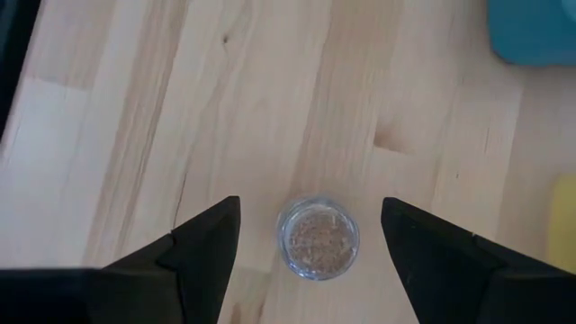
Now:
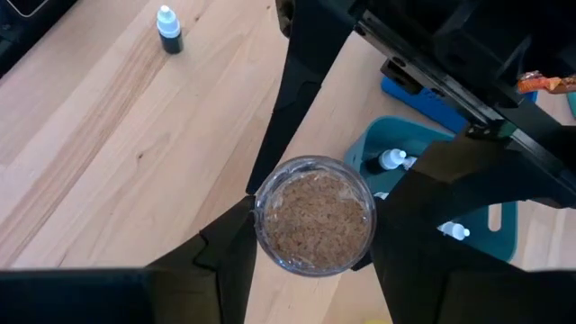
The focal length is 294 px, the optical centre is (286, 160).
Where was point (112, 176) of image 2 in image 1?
[203, 70]
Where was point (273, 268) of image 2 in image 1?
[425, 134]
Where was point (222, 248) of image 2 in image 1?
on the gripper
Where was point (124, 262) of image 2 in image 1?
[251, 163]
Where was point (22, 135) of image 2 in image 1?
[91, 48]
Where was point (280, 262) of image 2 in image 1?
moved
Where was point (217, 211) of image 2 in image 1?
[338, 80]
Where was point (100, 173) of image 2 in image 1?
[189, 69]
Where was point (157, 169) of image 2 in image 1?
[252, 47]
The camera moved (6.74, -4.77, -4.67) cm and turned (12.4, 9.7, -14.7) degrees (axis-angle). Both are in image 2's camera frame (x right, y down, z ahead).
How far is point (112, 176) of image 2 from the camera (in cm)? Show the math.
In image 1: (203, 70)
Lens distortion: small
With the camera's turn undone = (203, 70) rotated by (-12.4, -9.7, 14.7) degrees = (171, 108)
Shift in y = 108 - 176 = -68 px
Pixels from centre = 108 - 160 = -52 px
Depth = (focal length · move down - pixels from centre · move ahead) / shift = (294 · (-4.77) - (-52) · (-4.67)) / (-68) = (-1402.38 - 242.84) / (-68) = -1645.22 / (-68) = 24.2 cm
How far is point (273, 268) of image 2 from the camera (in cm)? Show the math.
In image 1: (425, 134)
Lens distortion: small
With the camera's turn undone = (425, 134) rotated by (-12.4, -9.7, 14.7) degrees = (364, 225)
Shift in x = 364 - 273 = 91 px
Pixels from centre = 364 - 286 = 78 px
Depth = (focal length · move right - pixels from centre · move ahead) / shift = (294 · 6.74 - 78 · (-4.67)) / 91 = (1981.56 - (-364.26)) / 91 = 2345.82 / 91 = 25.8 cm
